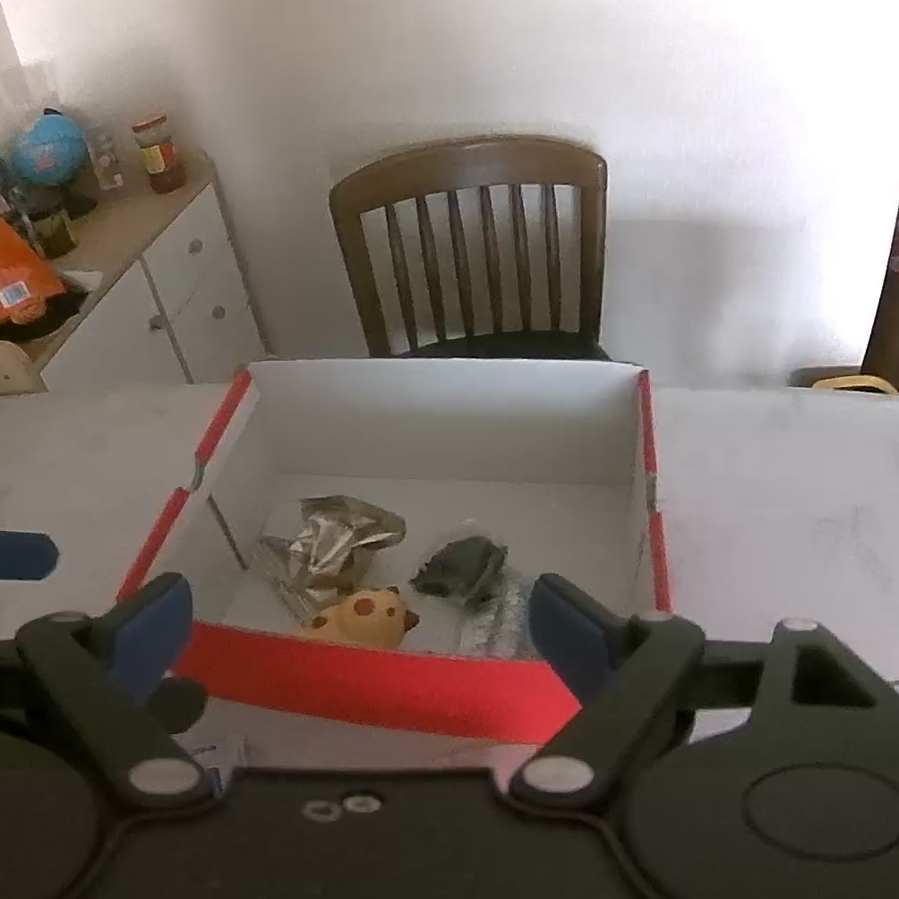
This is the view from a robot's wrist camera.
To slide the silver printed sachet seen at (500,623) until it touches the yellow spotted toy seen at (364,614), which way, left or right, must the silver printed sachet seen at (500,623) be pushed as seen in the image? left
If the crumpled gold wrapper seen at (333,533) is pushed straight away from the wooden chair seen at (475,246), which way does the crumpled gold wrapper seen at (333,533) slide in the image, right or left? left
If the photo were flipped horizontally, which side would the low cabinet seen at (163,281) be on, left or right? right
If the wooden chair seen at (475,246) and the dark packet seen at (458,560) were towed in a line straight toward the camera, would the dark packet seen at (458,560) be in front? yes
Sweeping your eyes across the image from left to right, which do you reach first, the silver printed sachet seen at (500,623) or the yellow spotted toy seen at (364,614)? the yellow spotted toy
